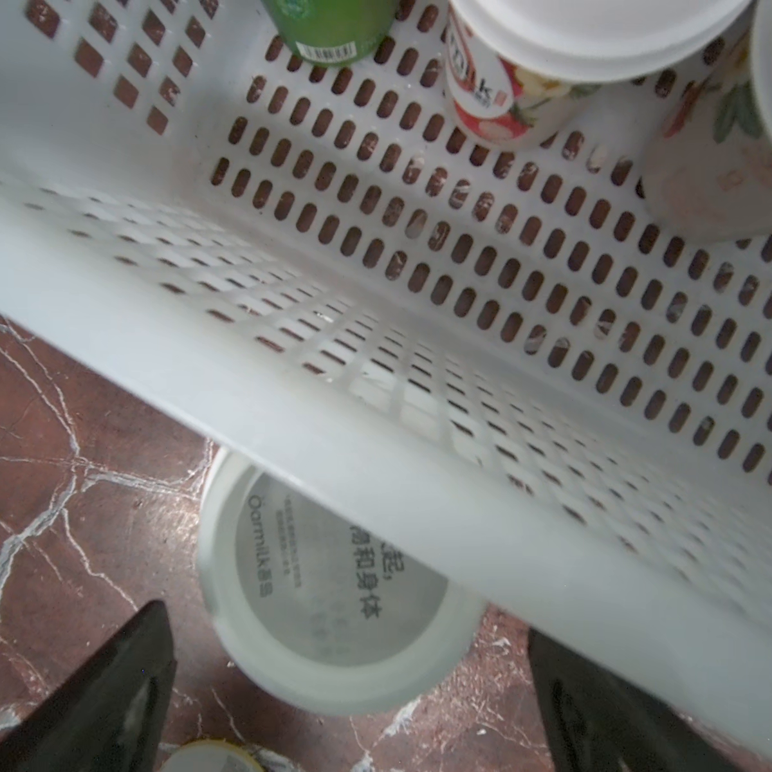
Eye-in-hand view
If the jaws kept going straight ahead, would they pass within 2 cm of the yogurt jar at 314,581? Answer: yes
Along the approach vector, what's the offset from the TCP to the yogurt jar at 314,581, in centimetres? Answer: approx. 1.2 cm
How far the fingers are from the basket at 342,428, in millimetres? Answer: approx. 52 mm
